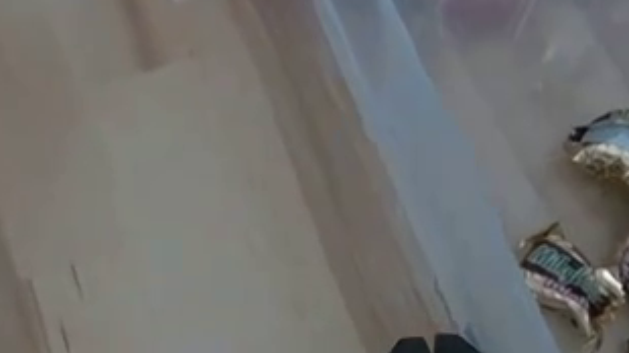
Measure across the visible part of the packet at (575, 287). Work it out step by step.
Real size ≈ 4.3 cm
Edge pixels: (527, 237), (607, 321)
Size in the image = √((607 - 527)² + (321 - 237)²) = 116 px
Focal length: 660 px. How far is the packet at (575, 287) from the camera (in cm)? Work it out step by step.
Depth = focal length × real size / size in the image = 660 × 4.3 / 116 = 24.5 cm
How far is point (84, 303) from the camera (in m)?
0.25
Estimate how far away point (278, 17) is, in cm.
27.8
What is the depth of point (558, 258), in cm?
24.8
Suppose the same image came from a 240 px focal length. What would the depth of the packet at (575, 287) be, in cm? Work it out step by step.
Depth = focal length × real size / size in the image = 240 × 4.3 / 116 = 8.9 cm
